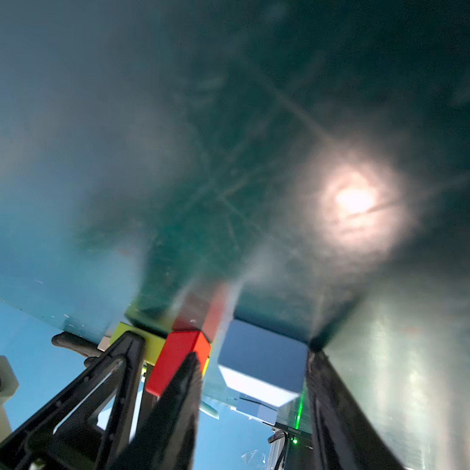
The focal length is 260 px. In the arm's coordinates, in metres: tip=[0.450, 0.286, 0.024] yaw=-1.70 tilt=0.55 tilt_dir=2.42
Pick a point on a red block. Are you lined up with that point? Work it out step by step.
Red block: pixel (183, 341)
Going straight down, the gripper lands at: (269, 342)
Error right in the image ≈ -0.042 m
Error up in the image ≈ -0.034 m
Image right, in the arm's axes = (cos(yaw), sin(yaw)) = (cos(-1.70), sin(-1.70)) = (-0.129, -0.992)
Image up, in the arm's axes = (-sin(yaw), cos(yaw)) = (0.992, -0.129)
Move = error right × image right + error up × image up = -0.042 × (-0.129, -0.992) + (-0.034) × (0.992, -0.129) = (-0.028, 0.046) m
Target = tip + move = (0.450, 0.286) + (-0.028, 0.046) = (0.422, 0.332) m
Length of the move = √((-0.028)² + 0.046²) = 0.054 m
Lined up (within 0.02 m)? 0.054 ≥ 0.02, so no
